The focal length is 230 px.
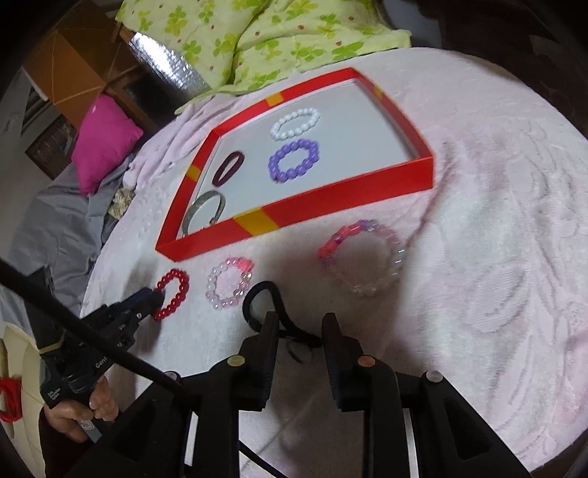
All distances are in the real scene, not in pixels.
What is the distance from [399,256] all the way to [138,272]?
0.35m

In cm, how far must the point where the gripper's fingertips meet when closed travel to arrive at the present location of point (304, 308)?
1.2

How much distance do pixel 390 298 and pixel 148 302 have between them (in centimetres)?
22.3

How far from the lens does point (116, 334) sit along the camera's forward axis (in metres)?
0.14

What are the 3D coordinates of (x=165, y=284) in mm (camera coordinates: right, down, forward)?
(-152, 29, 228)

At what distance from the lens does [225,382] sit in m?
0.06

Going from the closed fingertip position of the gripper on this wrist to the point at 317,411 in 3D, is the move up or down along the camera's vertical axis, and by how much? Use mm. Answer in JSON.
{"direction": "down", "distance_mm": 50}

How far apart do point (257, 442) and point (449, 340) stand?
0.437 feet

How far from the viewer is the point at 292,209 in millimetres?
159

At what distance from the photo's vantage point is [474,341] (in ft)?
0.29

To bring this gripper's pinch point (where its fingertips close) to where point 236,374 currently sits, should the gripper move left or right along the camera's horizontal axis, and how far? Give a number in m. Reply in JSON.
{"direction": "left", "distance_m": 0.022}

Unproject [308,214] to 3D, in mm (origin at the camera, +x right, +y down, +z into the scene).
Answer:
(8, -33, 165)

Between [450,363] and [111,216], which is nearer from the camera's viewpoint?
[450,363]

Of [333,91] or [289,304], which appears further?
[333,91]

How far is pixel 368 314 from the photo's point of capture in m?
0.12

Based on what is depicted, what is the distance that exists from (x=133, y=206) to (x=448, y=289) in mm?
699

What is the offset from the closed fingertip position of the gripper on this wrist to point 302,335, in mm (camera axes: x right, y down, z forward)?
(2, 9, 2)

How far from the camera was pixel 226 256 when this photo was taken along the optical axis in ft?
0.64

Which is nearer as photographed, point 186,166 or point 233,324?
point 233,324

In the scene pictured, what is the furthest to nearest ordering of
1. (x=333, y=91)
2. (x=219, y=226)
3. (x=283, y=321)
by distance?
(x=333, y=91) → (x=219, y=226) → (x=283, y=321)

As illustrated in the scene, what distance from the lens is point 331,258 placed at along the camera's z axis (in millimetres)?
146

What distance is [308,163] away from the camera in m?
0.19

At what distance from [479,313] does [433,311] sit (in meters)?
0.03

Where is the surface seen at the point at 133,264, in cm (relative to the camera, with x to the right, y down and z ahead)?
(-28.0, 0.8, 30.9)

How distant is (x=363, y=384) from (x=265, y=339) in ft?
0.15

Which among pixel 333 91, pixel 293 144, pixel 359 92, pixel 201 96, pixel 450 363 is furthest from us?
pixel 201 96

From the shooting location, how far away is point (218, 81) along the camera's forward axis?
63.7 centimetres
